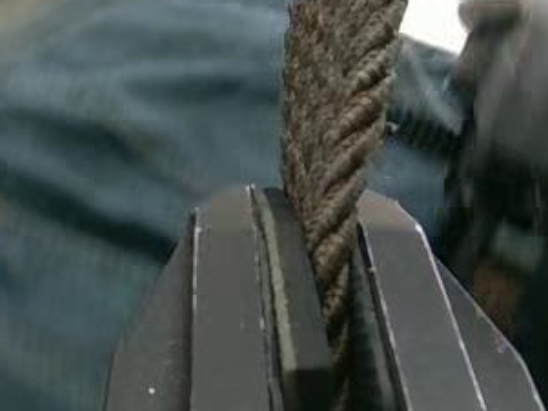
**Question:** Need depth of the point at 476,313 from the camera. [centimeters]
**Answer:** 6.6 cm

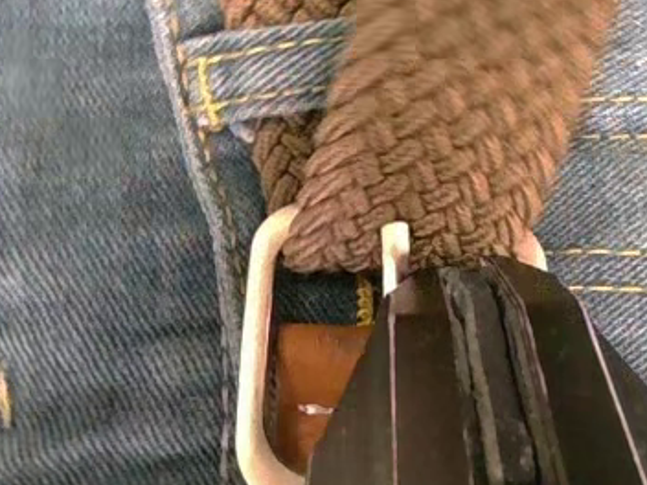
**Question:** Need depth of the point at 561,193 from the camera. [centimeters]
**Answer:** 10.2 cm

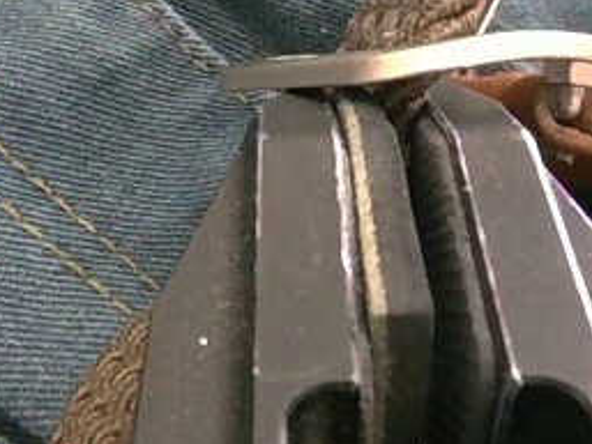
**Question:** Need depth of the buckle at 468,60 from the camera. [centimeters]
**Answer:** 7.9 cm

